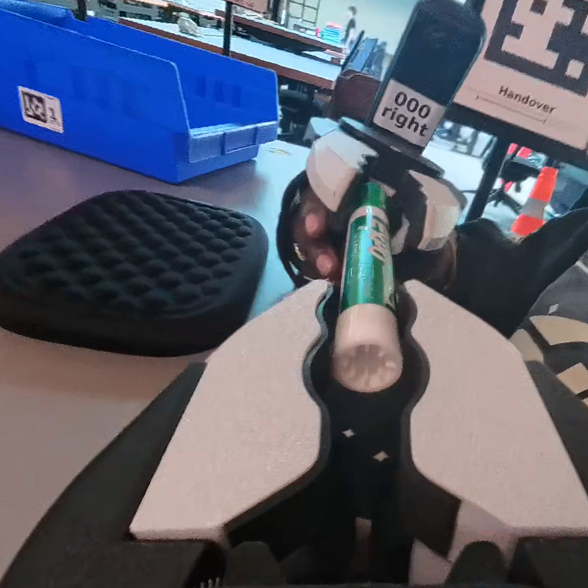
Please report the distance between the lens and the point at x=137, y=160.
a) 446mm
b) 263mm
a

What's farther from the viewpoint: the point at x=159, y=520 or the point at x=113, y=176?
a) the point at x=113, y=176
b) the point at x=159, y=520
a

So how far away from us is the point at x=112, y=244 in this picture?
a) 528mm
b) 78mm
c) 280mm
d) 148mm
c

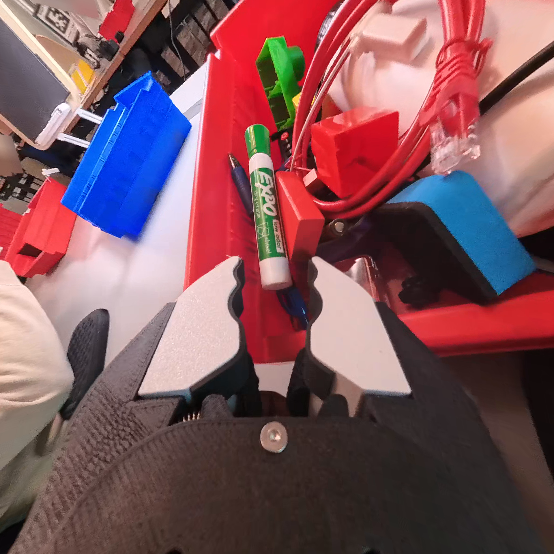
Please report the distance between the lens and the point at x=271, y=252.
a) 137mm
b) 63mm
a

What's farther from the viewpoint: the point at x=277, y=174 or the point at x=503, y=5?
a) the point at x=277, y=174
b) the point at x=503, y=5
a

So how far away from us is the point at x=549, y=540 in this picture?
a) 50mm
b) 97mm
b

